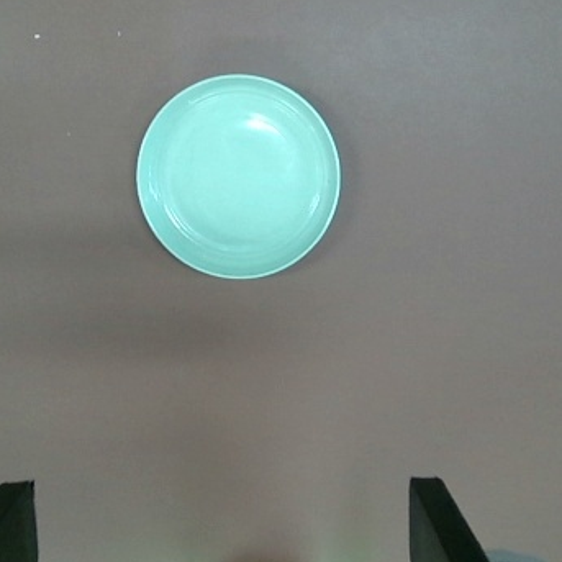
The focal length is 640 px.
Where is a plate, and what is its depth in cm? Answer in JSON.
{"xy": [236, 163], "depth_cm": 63.5}
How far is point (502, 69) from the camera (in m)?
0.608
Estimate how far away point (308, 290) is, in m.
0.663
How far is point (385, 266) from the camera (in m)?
0.654
